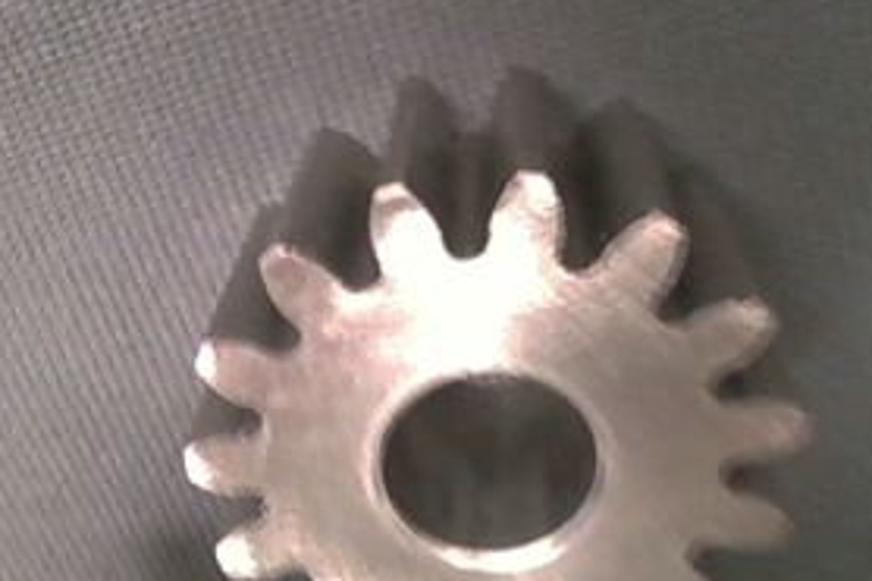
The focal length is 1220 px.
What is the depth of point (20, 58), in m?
0.10
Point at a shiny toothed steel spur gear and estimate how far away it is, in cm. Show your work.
Location: (487, 334)
Endpoints: (261, 506), (741, 273)
Size in the image = sqrt((741 - 261)^2 + (506 - 273)^2) = 534 px
Physical size: about 3.7 cm
Depth = focal length * physical size / size in the image = 1220 * 3.7 / 534 = 8.5 cm
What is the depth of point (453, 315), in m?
0.08
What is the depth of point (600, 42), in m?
0.09
